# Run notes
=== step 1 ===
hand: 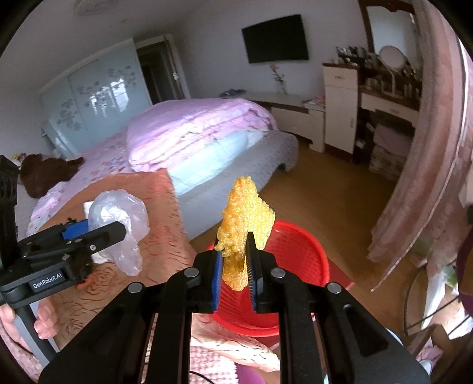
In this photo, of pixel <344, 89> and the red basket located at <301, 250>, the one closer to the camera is the red basket located at <301, 250>.
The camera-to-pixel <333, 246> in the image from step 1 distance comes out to 0.807 m.
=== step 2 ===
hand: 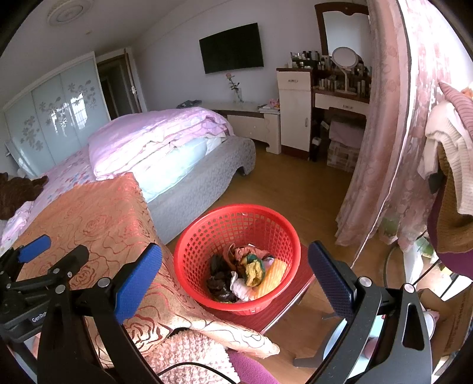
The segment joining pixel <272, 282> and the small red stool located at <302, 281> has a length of 0.171 m.
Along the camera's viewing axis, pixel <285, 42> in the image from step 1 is 1.354 m out.
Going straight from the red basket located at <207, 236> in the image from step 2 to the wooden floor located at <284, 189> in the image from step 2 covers 0.983 m.
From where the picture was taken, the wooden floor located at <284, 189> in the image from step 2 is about 1.252 m away.
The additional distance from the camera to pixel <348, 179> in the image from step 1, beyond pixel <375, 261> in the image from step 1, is 0.535 m.
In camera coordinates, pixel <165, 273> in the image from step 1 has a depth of 0.230 m.
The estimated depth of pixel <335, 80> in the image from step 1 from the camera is 0.976 m.
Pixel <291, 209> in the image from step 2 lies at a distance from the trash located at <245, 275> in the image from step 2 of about 0.875 m.
